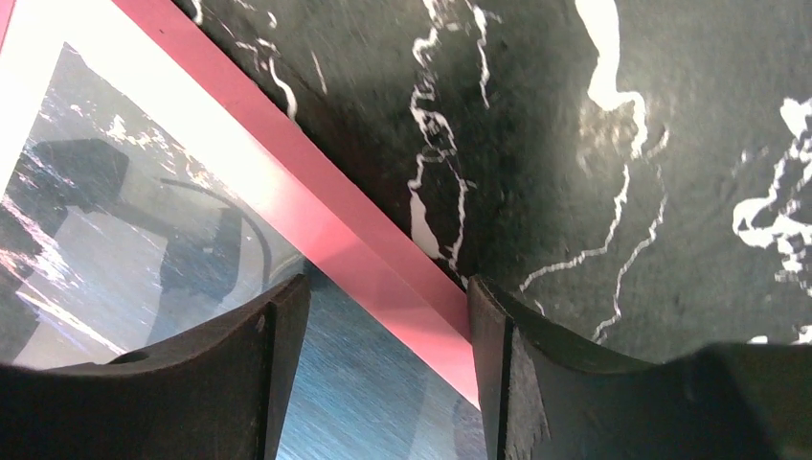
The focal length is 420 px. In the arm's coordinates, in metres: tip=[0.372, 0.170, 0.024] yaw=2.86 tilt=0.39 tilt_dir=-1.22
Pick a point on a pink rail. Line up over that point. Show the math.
Pink rail: pixel (364, 249)
Going straight down, the gripper lands at: (384, 283)
Error right in the image ≈ -0.004 m
Error up in the image ≈ 0.020 m
Image right, in the arm's axes = (cos(yaw), sin(yaw)) = (cos(2.86), sin(2.86)) = (-0.961, 0.278)
Image up, in the arm's axes = (-sin(yaw), cos(yaw)) = (-0.278, -0.961)
Move = error right × image right + error up × image up = -0.004 × (-0.961, 0.278) + 0.020 × (-0.278, -0.961) = (-0.002, -0.020) m
Goal = tip + move = (0.372, 0.170) + (-0.002, -0.020) = (0.370, 0.150) m
Length of the move = √((-0.002)² + (-0.020)²) = 0.02010 m
Lined up already (within 0.02 m)? 0.02010 ≥ 0.02, so no
